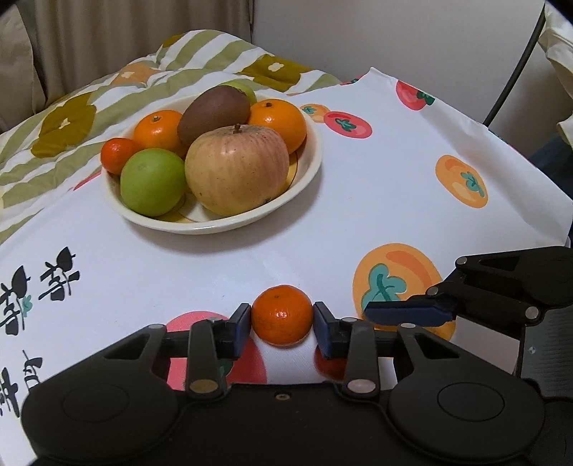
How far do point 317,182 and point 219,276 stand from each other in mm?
123

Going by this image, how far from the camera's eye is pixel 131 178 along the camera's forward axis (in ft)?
0.527

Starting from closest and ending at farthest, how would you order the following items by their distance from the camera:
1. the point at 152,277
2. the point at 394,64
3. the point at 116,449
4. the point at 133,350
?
the point at 116,449, the point at 133,350, the point at 152,277, the point at 394,64

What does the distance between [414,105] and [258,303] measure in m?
0.382

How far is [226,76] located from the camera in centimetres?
63.8

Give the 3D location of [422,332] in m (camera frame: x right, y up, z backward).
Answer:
(0.053, -0.032, -0.088)

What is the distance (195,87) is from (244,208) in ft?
2.124

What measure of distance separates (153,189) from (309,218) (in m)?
0.123

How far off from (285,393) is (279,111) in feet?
0.701

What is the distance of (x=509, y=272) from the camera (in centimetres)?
10.1

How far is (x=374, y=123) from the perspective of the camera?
30.7cm

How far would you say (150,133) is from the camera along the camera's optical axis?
199 millimetres

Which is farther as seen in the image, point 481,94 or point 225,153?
point 481,94

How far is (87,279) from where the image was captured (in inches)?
6.80

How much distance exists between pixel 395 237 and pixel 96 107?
2.634 ft

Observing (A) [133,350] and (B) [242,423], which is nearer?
(B) [242,423]

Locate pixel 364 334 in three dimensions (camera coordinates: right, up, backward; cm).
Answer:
(3.0, -3.2, -9.2)

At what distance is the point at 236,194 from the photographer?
0.161 metres

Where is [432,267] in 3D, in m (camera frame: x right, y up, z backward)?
(0.126, -0.016, -0.200)

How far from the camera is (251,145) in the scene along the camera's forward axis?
0.514 ft

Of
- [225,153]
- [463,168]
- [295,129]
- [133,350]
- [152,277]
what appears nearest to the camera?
[133,350]

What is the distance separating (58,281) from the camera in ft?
0.550

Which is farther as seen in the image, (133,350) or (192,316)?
(192,316)
